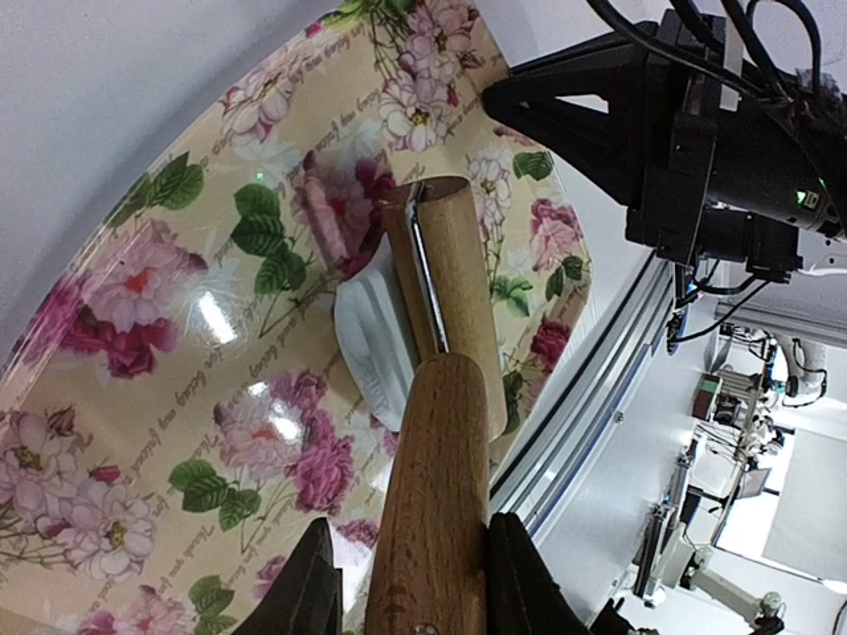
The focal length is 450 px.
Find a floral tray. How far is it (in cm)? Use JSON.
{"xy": [187, 420], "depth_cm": 12.0}
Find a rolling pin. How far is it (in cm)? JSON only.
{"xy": [445, 201], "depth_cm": 13.1}
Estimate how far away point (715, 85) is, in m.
0.108
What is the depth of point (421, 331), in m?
0.146
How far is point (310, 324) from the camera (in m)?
0.144
